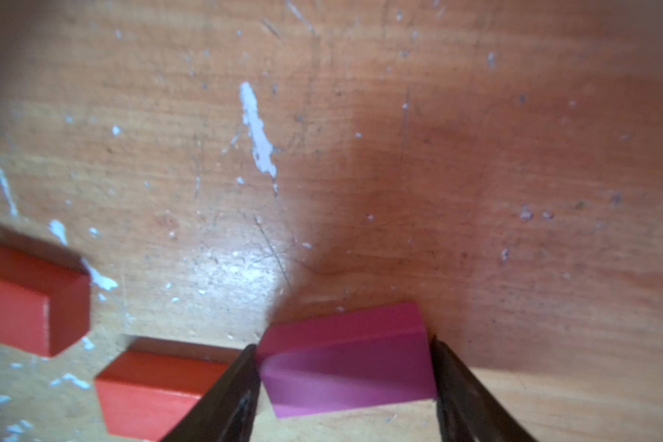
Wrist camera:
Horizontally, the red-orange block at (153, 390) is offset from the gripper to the left.
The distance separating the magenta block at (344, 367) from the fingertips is 1.1 cm.
